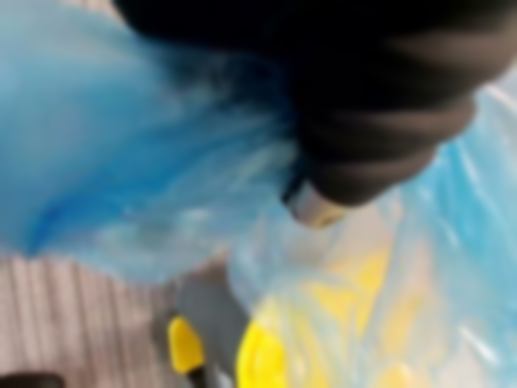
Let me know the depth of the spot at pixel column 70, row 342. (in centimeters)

roughly 51.6 cm

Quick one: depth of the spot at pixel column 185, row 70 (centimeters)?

roughly 6.2 cm

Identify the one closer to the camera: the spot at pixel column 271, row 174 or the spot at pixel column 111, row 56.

the spot at pixel column 111, row 56

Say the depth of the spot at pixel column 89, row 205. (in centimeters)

roughly 7.1 cm

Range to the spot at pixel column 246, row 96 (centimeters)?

roughly 6.9 cm

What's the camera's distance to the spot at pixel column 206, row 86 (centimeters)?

roughly 6.5 cm

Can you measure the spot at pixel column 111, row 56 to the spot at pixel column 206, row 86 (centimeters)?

roughly 2.1 cm

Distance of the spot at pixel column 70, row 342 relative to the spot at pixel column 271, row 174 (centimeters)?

roughly 67.3 cm

